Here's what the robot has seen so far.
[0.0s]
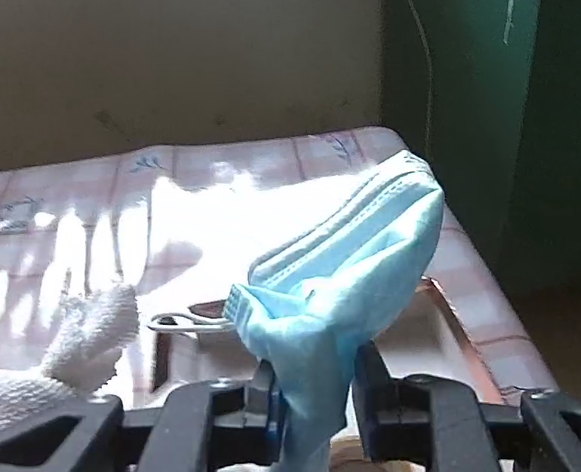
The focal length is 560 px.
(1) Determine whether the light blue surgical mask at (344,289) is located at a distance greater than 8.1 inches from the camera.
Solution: No
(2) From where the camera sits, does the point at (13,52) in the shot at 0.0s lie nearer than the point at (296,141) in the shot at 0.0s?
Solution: No
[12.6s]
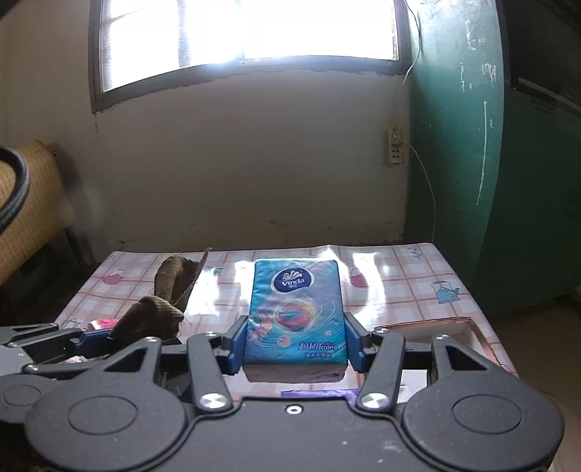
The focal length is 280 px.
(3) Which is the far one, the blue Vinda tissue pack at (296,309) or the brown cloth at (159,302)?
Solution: The brown cloth
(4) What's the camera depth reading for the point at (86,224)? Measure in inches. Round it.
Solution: 45 inches
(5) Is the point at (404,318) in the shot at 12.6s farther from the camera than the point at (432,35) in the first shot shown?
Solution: No
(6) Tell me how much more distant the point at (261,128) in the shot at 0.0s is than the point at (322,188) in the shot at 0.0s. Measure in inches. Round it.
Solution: 28 inches
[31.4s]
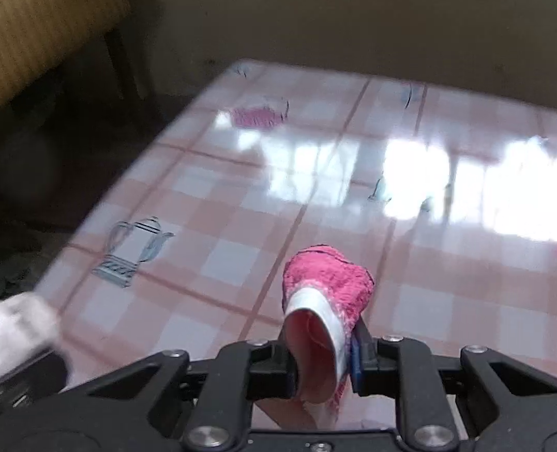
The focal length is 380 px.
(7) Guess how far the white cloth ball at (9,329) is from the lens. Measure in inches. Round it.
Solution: 5 inches
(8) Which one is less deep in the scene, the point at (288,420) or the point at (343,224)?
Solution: The point at (288,420)
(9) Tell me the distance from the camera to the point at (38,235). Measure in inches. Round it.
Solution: 36 inches
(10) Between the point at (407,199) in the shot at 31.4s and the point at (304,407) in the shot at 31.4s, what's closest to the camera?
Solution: The point at (304,407) in the shot at 31.4s
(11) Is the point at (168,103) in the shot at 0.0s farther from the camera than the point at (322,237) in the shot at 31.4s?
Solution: Yes
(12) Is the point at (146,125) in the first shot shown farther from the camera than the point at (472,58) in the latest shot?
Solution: Yes
